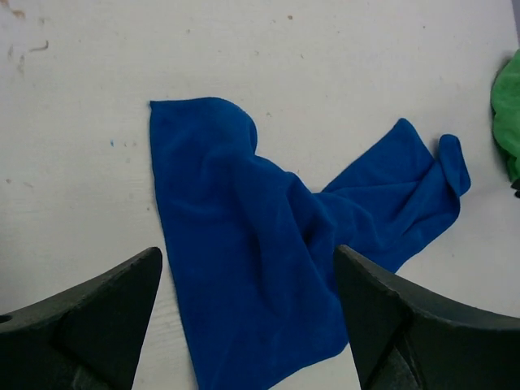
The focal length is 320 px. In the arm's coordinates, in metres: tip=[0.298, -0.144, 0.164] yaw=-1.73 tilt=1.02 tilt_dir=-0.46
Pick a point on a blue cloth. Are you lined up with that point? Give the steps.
Blue cloth: pixel (252, 239)
Where the gripper would land if lowered vertically: (180, 241)
Gap right in the picture ≈ 0.067 m
Gap up in the picture ≈ 0.002 m
Picture right, in the arm's axes = (cos(yaw), sin(yaw)) = (cos(-1.73), sin(-1.73)) = (-0.159, -0.987)
Picture up, in the arm's axes = (-sin(yaw), cos(yaw)) = (0.987, -0.159)
Move = gap right × picture right + gap up × picture up = 0.067 × (-0.159, -0.987) + 0.002 × (0.987, -0.159) = (-0.009, -0.066) m
Target = tip + move = (0.298, -0.144) + (-0.009, -0.066) = (0.289, -0.210) m
Length of the move = √((-0.009)² + (-0.066)²) = 0.067 m
Lined up (within 0.02 m)? 0.067 ≥ 0.02, so no
